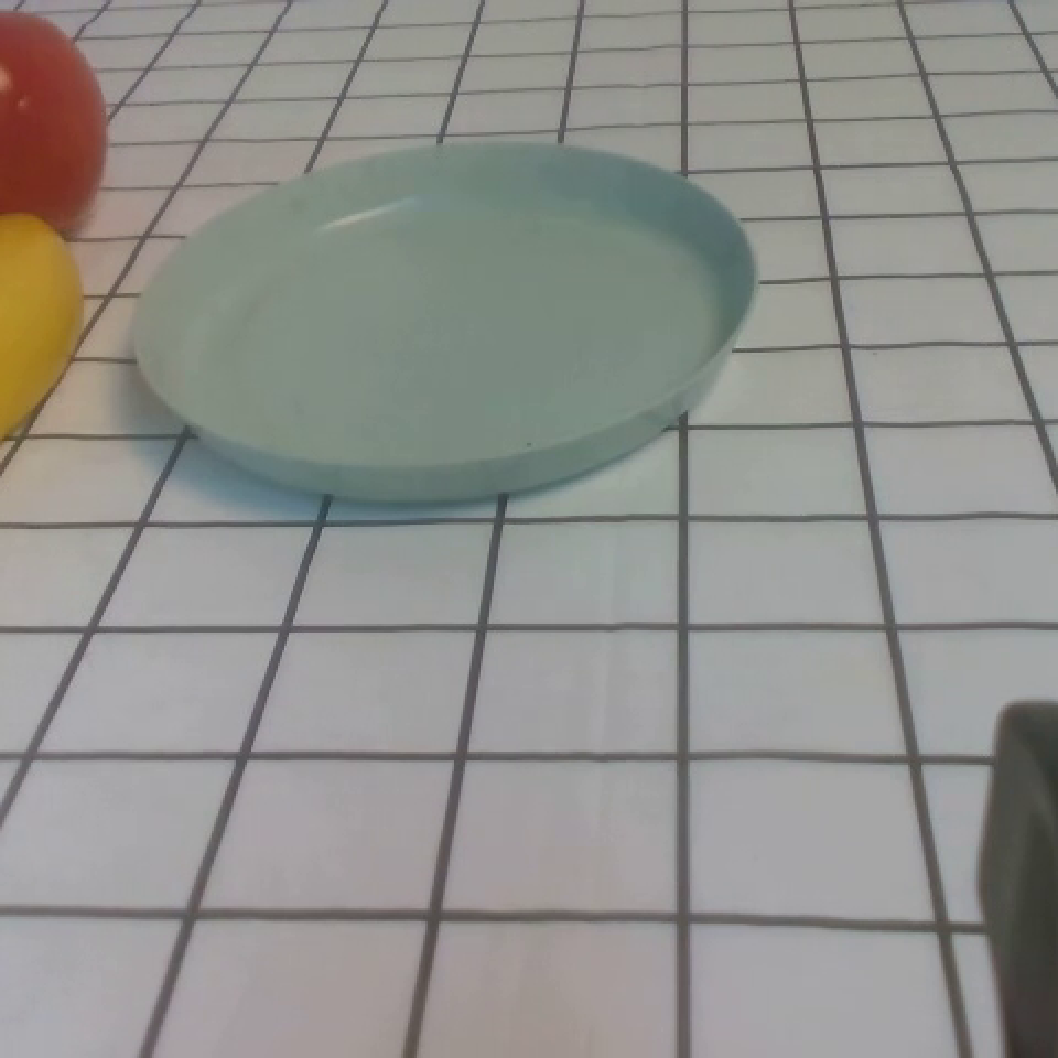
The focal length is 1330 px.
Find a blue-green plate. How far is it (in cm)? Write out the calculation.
Pixel: (430, 320)
Endpoints: (138, 354), (752, 292)
Size in the image = sqrt((752 - 138)^2 + (354 - 292)^2) = 617 px
Physical size: about 18.1 cm
Depth = focal length * physical size / size in the image = 1330 * 18.1 / 617 = 39.0 cm
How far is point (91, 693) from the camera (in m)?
0.31
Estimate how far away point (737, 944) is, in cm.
25.0
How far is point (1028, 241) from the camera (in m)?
0.44
